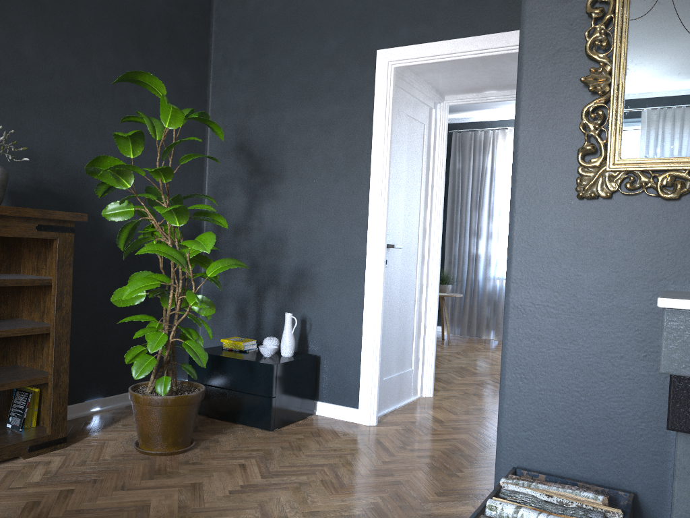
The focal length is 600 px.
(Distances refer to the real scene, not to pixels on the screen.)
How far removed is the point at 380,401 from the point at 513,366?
1.86 metres

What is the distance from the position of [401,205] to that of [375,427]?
57.3 inches

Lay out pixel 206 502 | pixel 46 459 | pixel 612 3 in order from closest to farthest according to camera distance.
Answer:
pixel 612 3, pixel 206 502, pixel 46 459

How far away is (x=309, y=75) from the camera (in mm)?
3901

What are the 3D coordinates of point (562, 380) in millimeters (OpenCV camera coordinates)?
(740, 382, 2035)

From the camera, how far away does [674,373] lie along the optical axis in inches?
52.8

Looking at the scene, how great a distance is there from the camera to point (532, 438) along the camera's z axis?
2.08 m

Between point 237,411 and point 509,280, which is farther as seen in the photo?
point 237,411

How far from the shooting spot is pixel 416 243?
168 inches

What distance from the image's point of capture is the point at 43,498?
2390 mm

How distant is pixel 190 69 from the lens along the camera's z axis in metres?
4.15

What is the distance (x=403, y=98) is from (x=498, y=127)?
4562 millimetres

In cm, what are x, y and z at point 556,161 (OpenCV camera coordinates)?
(72, -37, 205)

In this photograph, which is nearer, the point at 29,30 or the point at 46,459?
the point at 46,459

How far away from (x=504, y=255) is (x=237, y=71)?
475cm

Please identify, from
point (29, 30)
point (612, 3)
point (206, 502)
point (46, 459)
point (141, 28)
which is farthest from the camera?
point (141, 28)

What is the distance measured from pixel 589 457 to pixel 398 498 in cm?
89

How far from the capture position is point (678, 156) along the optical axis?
185 cm

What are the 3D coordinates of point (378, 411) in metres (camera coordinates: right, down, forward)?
(0.22, 0.92, 3.85)

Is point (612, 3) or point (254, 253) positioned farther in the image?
point (254, 253)

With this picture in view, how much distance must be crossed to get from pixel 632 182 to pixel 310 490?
1776 millimetres

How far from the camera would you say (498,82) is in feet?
13.1

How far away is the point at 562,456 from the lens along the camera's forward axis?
203cm
